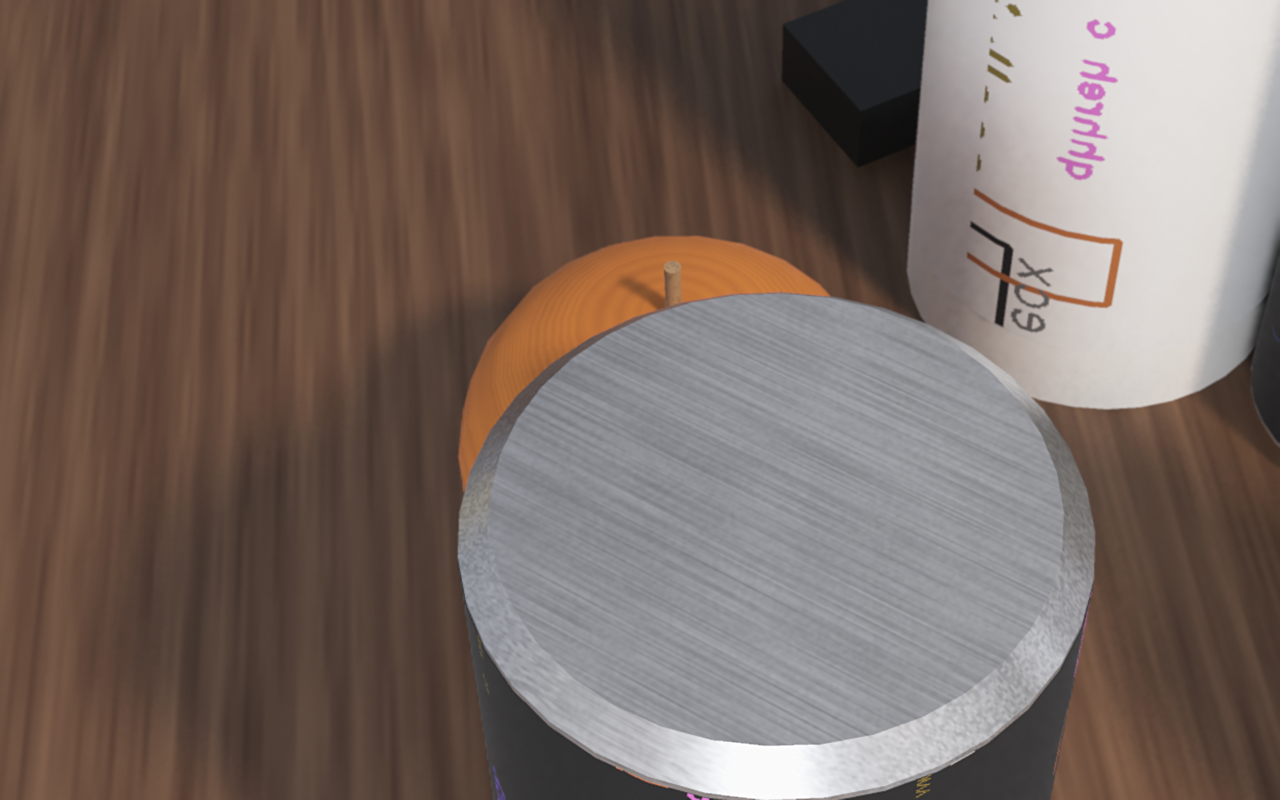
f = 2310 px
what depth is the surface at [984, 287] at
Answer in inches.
It's 16.0 inches away.
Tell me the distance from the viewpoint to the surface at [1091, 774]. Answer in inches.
14.5 inches or so.
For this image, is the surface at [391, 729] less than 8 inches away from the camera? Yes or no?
No.
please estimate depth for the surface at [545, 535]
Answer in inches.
About 10.4 inches from the camera.
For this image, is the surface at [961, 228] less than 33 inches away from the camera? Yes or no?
Yes.
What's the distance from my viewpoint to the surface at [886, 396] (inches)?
About 10.9 inches from the camera.
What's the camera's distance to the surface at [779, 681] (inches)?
Depth: 9.8 inches.
